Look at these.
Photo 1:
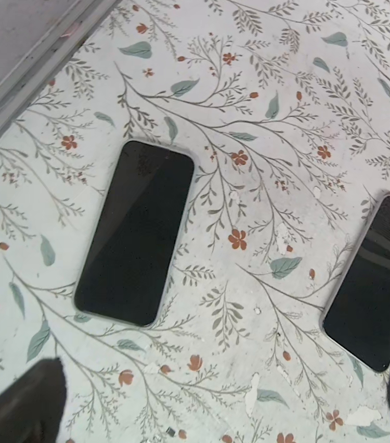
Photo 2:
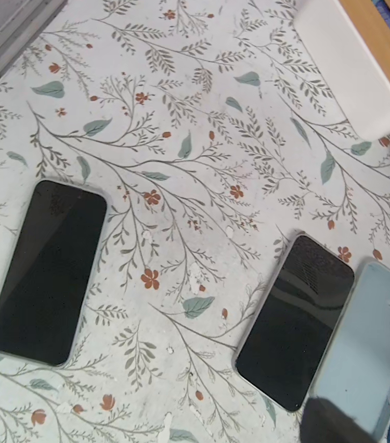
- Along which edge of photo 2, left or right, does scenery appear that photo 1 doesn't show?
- right
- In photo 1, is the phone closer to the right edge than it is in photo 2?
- yes
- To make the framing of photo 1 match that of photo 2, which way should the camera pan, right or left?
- right
